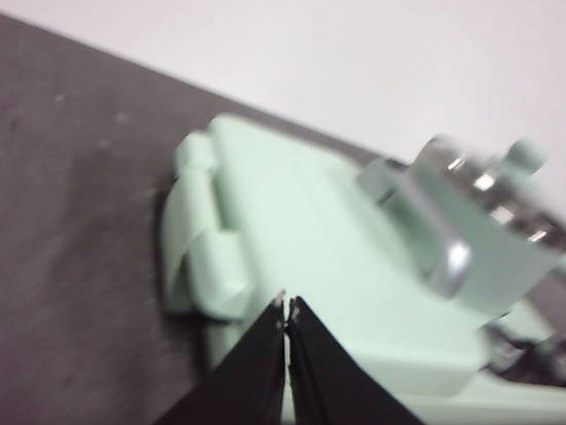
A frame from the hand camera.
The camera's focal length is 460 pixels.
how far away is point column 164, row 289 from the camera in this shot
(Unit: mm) Approx. 333 mm.
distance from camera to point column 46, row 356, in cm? Approx. 25.3 cm.
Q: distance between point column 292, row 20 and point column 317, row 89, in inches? Approx. 4.9 in.
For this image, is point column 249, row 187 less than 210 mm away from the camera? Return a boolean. False
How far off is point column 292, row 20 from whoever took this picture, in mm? Approx. 702 mm.
